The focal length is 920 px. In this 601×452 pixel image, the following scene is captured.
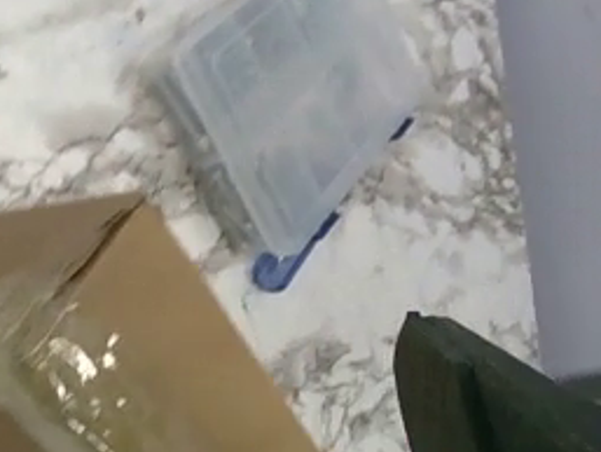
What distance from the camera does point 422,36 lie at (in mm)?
757

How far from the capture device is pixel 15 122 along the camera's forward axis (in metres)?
0.430

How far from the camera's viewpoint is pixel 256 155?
512 millimetres

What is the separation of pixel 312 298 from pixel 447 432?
476mm

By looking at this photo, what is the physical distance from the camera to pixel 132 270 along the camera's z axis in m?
0.237

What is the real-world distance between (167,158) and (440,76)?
336 mm

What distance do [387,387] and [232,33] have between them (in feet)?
0.937

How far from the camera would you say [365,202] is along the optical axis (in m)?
0.666

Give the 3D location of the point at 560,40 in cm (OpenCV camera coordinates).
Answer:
(23.3, -16.9, 86.6)

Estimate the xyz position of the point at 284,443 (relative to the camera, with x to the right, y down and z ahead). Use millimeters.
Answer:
(-5, 65, 277)

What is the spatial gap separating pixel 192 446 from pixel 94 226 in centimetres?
6.5

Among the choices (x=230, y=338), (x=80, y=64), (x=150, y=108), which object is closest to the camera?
(x=230, y=338)

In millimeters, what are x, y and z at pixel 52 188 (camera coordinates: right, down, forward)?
(-123, -19, 444)

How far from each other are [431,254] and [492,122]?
0.172 meters

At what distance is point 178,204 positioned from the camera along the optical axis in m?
0.513

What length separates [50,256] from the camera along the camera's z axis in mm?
235

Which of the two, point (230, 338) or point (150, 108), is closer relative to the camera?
point (230, 338)

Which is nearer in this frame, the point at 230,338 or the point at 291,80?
the point at 230,338

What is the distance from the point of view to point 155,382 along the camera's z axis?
0.782 ft

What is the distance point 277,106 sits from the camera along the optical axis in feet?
1.722

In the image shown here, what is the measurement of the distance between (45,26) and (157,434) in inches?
11.00

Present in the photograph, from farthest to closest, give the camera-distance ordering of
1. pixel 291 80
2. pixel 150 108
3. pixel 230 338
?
pixel 291 80 > pixel 150 108 > pixel 230 338

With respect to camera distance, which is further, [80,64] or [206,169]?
[206,169]
